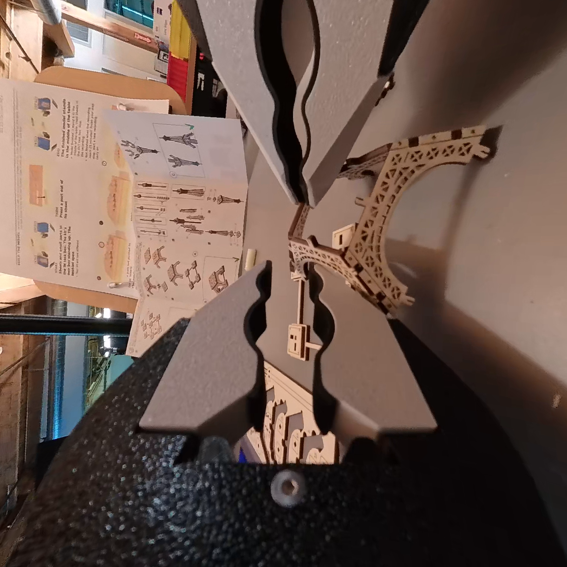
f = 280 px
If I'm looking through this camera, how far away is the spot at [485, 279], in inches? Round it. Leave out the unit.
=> 4
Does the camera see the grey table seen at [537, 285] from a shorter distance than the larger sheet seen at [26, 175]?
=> Yes
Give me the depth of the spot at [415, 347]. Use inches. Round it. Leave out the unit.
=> 3
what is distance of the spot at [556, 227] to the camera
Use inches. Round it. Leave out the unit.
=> 3
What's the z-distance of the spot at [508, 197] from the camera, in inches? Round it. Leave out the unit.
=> 3
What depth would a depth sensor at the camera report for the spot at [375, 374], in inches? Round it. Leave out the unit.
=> 3
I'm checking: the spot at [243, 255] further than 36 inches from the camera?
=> No
